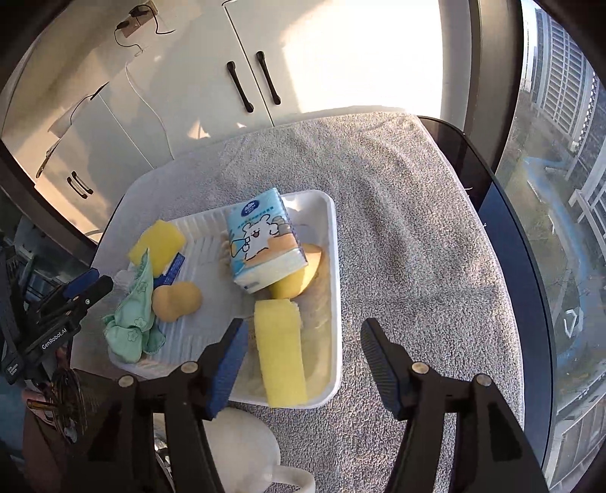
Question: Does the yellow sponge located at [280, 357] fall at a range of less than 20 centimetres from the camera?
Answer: Yes.

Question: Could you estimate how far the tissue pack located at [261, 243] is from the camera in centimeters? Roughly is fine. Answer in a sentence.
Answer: The tissue pack located at [261, 243] sits about 16 centimetres away.

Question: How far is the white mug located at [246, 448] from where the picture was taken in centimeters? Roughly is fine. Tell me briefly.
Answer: Looks like 13 centimetres.

